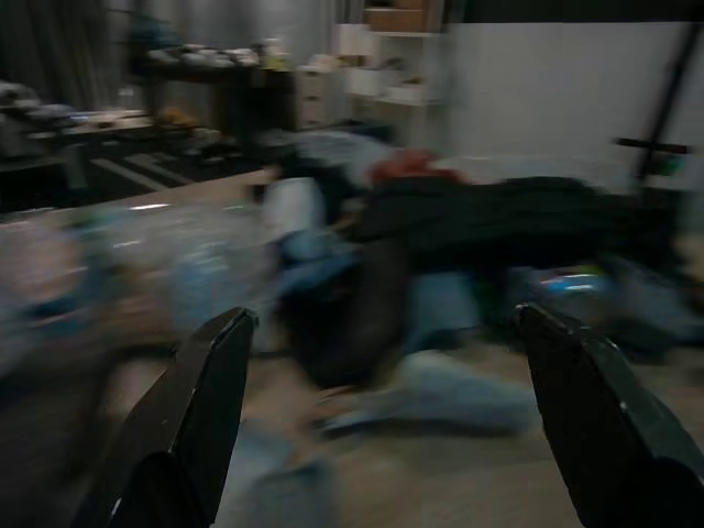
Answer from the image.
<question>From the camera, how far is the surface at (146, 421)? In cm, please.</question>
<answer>6.6 cm.</answer>
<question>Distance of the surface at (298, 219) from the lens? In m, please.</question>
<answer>0.371 m.</answer>
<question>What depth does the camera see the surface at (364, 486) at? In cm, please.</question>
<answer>21.7 cm.</answer>
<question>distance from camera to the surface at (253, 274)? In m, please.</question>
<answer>0.334 m.</answer>
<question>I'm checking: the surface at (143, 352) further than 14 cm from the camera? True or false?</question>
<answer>True.</answer>
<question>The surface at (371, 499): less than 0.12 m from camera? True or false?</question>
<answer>False.</answer>
